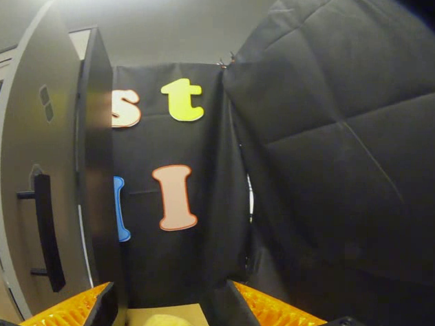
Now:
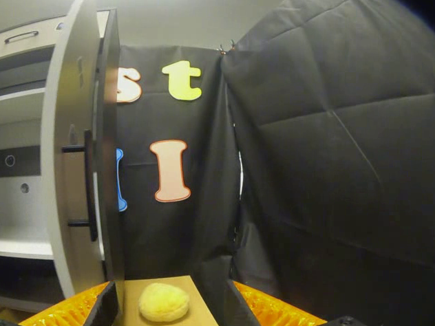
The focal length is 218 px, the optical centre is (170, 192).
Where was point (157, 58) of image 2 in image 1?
[156, 77]
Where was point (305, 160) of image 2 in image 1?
[316, 179]
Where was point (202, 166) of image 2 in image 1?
[209, 191]
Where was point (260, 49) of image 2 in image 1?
[259, 59]
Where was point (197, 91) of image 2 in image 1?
[199, 111]
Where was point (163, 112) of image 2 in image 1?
[165, 135]
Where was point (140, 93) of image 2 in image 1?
[140, 116]
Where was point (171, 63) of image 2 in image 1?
[170, 82]
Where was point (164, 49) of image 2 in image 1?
[162, 67]
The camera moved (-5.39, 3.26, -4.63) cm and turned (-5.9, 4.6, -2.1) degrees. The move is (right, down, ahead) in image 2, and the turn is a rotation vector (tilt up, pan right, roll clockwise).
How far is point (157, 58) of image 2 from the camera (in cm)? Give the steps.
In image 1: (156, 77)
Lens distortion: too large to triangulate
Depth ≈ 92.6 cm
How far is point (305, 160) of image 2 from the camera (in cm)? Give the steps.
In image 1: (316, 179)
Lens distortion: too large to triangulate
Depth ≈ 56.4 cm
